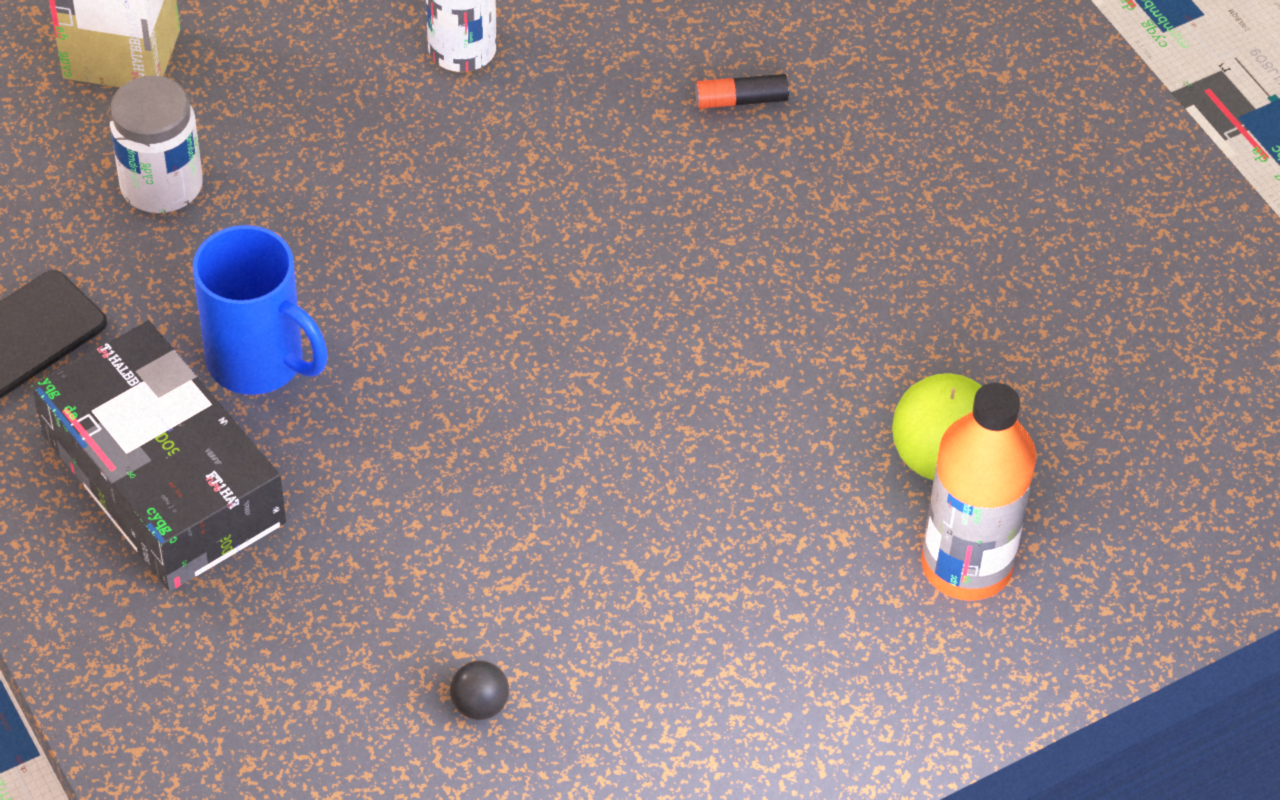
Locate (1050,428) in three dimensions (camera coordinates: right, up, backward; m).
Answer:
(0.295, -0.021, -2.385)

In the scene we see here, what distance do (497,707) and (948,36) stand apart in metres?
0.717

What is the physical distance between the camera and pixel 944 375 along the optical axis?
233.2 cm

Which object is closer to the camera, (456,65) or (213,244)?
(213,244)

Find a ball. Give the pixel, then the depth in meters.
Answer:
[479, 690], 2.202 meters

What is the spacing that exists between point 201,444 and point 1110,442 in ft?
2.122

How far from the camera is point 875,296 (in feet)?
8.048

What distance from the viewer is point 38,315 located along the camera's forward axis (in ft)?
7.922

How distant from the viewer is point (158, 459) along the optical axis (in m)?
2.279

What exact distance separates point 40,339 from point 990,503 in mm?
706

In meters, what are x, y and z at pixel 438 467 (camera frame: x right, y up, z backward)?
(-0.143, -0.048, -2.353)

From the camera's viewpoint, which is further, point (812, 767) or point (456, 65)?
point (456, 65)

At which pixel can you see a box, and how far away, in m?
(159, 454), 2.281 m

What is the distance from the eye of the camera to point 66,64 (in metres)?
2.546

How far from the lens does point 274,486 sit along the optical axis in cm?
227.9

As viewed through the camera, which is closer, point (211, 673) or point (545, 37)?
point (211, 673)

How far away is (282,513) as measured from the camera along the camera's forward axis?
2.310 m

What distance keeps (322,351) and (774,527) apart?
34.1 centimetres

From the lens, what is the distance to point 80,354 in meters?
2.405
